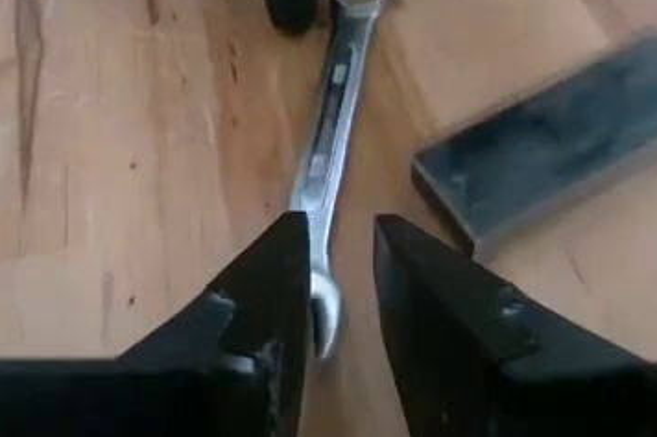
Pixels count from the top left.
For this frame, decide whether the end effector is aligned with the silver wrench at pixel x=334, y=129 to within 2cm. Return a boolean.
Answer:
True
how far away is the silver wrench at pixel x=334, y=129 from the camera in this shot
Answer in centimeters. A rough figure will do. Just the number.
Answer:
15
